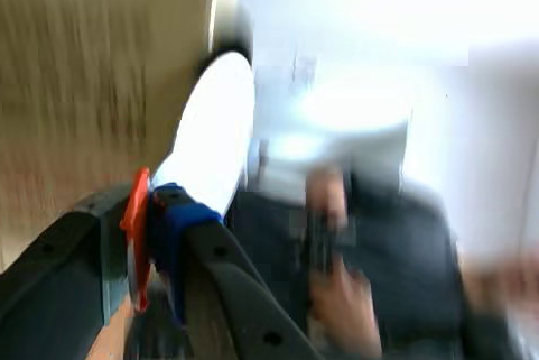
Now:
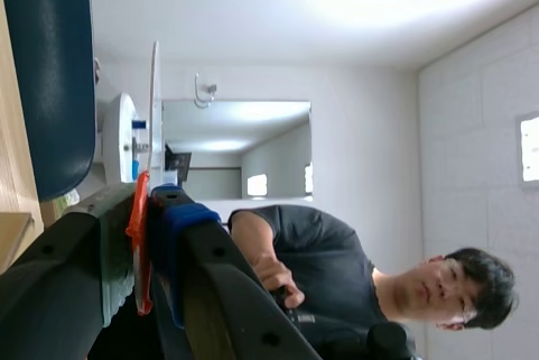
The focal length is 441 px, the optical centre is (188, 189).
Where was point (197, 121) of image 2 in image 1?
[288, 108]
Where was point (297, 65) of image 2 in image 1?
[406, 63]
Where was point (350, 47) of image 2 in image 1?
[471, 49]
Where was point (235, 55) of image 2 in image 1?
[342, 43]
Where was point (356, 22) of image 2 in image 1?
[486, 18]
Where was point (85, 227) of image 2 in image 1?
on the gripper
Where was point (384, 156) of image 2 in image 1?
[488, 174]
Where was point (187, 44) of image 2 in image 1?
[294, 23]
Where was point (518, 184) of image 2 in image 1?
out of view
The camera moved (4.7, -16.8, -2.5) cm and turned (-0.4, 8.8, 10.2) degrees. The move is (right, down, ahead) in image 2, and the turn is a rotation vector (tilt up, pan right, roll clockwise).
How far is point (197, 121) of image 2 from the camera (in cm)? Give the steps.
Match in image 1: (288, 108)
Lens distortion: small
With the camera's turn undone = (288, 108) rotated by (0.4, -8.8, -10.2) degrees = (203, 96)
Disparity in y = 96 − 121 = -25 px
Pixels from centre = 96 − 189 = -93 px
Depth = (focal length × move down − pixels from centre × move ahead) / disparity = (441 × (-16.8) − (-93) × (-2.5)) / (-25) = (-7408.8 − 232.5) / (-25) = -7641.3 / (-25) = 305.7 cm
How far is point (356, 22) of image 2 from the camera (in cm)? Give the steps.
Match in image 1: (486, 18)
Lens distortion: too large to triangulate
Depth ≈ 216.7 cm
